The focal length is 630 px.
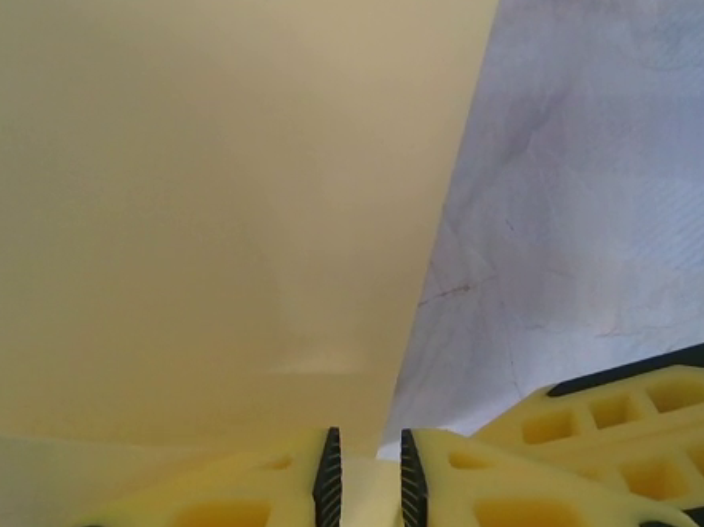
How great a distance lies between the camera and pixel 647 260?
0.246m

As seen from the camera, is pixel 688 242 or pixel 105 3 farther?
pixel 688 242

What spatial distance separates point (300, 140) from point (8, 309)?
52mm

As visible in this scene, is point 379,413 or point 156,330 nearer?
point 156,330

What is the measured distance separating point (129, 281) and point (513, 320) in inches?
4.49

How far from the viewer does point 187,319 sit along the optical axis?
3.81 inches

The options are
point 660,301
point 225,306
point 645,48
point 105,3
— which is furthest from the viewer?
point 660,301

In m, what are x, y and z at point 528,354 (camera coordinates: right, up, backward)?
(0.051, -0.026, -0.183)

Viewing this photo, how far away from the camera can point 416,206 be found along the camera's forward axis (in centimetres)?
13.3

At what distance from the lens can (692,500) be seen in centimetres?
8.7

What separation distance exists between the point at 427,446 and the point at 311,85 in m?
0.062

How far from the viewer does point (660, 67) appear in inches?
8.90

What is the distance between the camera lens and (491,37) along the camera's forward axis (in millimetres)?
143

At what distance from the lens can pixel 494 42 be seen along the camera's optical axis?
0.145 meters

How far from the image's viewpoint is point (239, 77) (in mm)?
96

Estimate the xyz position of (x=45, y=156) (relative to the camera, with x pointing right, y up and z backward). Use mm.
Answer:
(-38, 13, -78)

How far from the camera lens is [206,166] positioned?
95mm

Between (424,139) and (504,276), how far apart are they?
0.052 metres

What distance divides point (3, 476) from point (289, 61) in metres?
0.072

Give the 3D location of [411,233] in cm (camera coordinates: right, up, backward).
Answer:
(1.3, 0.7, -13.3)

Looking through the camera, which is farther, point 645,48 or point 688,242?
point 688,242

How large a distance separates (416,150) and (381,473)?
70 mm

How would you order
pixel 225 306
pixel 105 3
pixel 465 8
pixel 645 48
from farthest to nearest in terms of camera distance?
pixel 645 48
pixel 465 8
pixel 225 306
pixel 105 3
